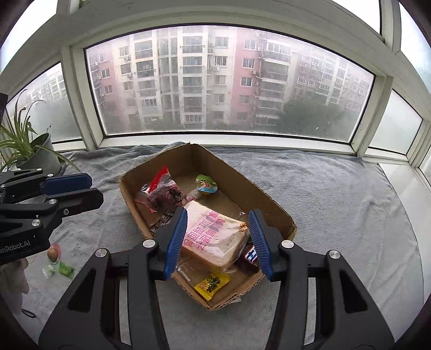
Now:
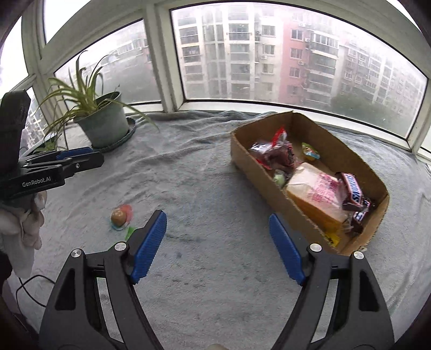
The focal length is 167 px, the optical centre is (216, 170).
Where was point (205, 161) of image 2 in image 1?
[110, 203]
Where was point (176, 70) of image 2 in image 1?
[92, 107]
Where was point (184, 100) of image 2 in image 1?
[104, 136]
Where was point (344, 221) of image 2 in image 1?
[224, 265]
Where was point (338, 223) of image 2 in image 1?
[217, 267]
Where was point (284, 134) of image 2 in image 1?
[168, 174]
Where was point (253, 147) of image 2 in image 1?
[142, 190]
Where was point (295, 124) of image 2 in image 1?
[196, 156]
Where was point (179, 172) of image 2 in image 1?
[90, 214]
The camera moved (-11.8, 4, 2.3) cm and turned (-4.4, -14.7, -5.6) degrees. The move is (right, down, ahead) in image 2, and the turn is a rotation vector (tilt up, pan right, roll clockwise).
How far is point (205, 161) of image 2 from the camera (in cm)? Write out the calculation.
Match in image 1: (110, 203)
Lens distortion: too large to triangulate
Depth ≈ 30.7 cm
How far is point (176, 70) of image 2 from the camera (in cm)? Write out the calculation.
Match in image 1: (92, 107)
Lens distortion: too large to triangulate
Depth ≈ 37.2 cm
